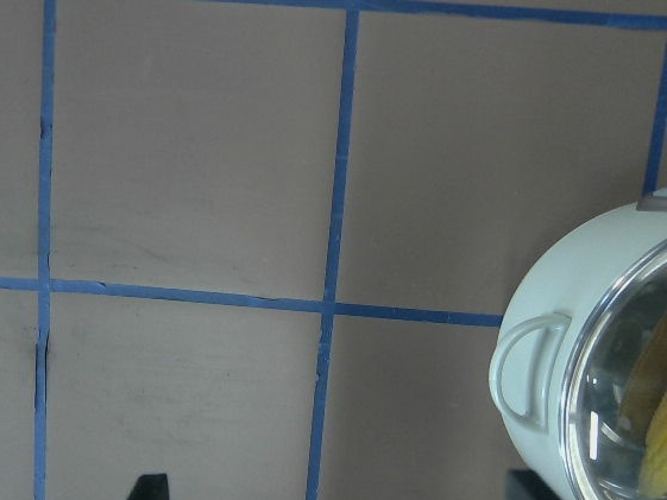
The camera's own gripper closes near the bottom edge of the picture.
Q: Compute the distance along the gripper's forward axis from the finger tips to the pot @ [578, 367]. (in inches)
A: approx. 5.9 inches
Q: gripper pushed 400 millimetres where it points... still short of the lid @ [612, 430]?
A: no
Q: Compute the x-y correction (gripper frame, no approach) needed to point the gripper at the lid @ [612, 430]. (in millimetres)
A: 223 millimetres right and 73 millimetres down
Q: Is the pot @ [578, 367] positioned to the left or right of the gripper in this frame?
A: right
